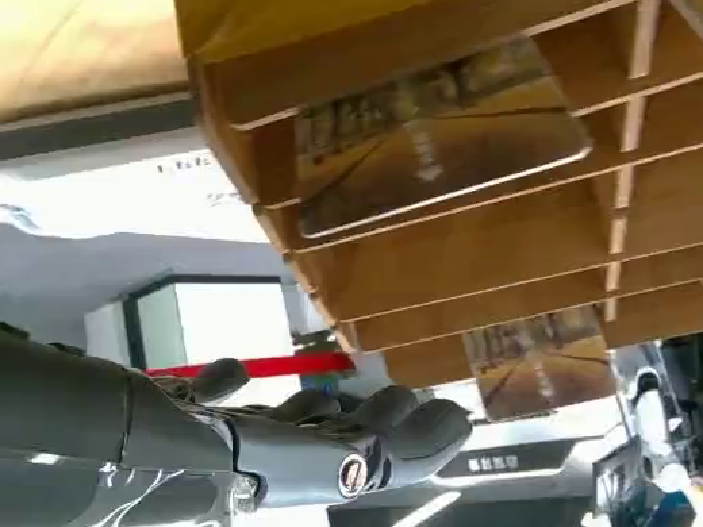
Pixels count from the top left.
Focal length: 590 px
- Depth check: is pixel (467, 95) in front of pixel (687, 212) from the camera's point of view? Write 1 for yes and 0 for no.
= 1
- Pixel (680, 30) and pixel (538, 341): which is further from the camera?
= pixel (538, 341)
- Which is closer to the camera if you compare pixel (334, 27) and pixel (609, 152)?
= pixel (334, 27)
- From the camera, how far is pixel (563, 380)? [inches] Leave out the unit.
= 9.9
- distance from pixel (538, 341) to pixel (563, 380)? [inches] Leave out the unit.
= 0.7
